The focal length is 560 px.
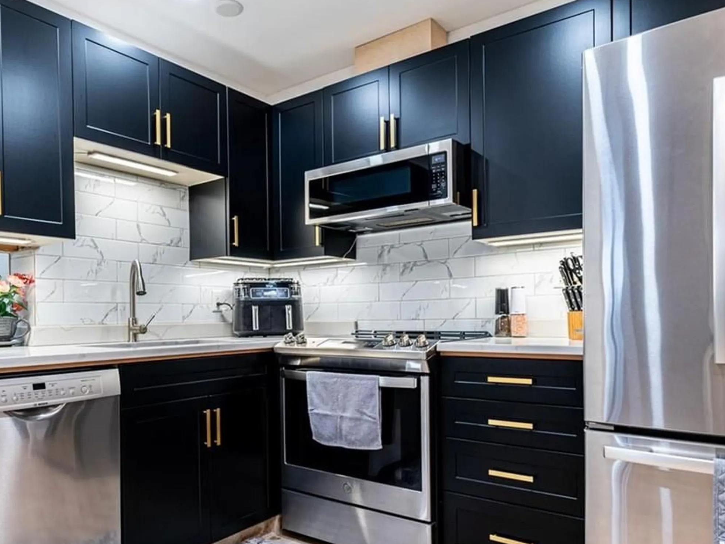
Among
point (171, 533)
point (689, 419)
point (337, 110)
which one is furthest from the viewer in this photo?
point (337, 110)

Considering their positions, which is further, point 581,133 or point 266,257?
point 266,257

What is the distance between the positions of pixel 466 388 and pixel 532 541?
630 millimetres

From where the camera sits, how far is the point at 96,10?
8.96 ft

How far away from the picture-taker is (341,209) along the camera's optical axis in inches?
121

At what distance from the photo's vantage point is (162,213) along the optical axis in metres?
3.17

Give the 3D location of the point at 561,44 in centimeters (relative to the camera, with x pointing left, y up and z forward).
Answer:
(-81, 94, 262)

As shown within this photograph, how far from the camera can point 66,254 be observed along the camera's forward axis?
2.61 meters

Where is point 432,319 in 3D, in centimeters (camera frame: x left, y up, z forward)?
(-36, -29, 315)

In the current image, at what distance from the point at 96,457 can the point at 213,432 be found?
603 mm

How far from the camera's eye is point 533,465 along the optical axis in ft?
7.18

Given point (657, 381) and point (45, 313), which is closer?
point (657, 381)

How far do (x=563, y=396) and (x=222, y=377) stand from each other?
144 centimetres

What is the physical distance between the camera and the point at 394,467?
2446 millimetres

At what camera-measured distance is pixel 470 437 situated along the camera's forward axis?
234 cm

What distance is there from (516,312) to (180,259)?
190 cm

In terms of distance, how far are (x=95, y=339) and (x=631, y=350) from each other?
2.36 meters

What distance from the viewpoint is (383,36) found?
322 centimetres

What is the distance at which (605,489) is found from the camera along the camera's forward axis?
1826 millimetres

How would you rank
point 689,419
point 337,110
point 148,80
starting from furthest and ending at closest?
point 337,110 > point 148,80 > point 689,419

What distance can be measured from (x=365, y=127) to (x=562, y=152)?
1.03 m

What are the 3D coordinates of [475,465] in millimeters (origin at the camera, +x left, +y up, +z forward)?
(-447, -813, 2317)

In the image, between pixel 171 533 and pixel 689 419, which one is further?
pixel 171 533
